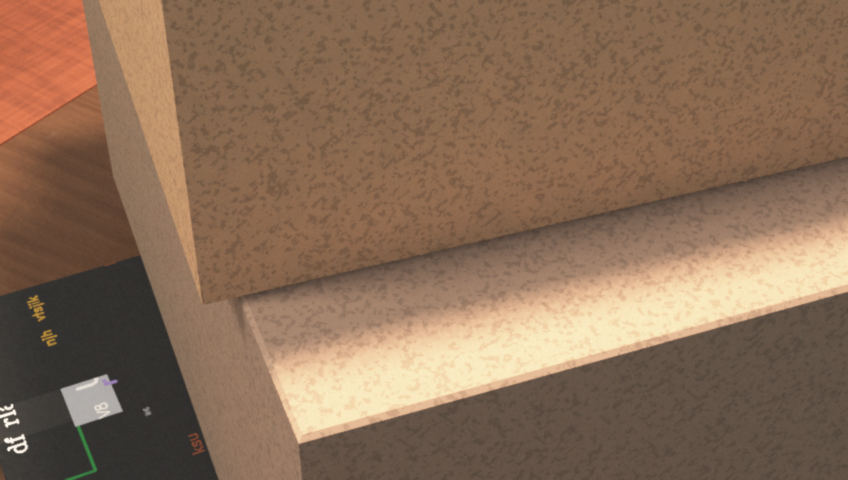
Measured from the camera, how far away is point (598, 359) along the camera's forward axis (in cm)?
21.8

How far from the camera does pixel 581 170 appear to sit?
0.23m

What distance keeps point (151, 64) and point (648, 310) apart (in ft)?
0.28

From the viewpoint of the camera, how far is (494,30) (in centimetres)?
21.1

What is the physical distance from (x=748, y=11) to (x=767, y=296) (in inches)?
1.73

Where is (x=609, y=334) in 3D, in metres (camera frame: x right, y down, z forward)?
(0.028, 0.014, 0.221)

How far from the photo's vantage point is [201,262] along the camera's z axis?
220mm

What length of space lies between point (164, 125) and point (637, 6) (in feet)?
0.24

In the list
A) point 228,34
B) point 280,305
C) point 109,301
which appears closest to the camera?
point 228,34

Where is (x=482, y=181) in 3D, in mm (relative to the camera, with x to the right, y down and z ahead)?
(9, -9, 228)

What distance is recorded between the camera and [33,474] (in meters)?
0.33

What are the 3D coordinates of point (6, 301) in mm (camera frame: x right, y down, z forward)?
(-105, 15, 369)

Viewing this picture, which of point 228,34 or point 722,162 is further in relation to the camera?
point 722,162

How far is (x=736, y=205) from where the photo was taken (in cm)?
24.4

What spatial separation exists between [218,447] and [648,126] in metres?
0.13

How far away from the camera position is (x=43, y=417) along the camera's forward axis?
340 millimetres

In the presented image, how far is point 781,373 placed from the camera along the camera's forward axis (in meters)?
0.24

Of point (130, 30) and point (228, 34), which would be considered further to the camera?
point (130, 30)

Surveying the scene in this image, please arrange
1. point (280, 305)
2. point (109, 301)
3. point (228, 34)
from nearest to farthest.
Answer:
1. point (228, 34)
2. point (280, 305)
3. point (109, 301)

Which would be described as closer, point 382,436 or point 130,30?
point 382,436

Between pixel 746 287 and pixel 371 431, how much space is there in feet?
0.21

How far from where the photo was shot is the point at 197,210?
0.700 ft
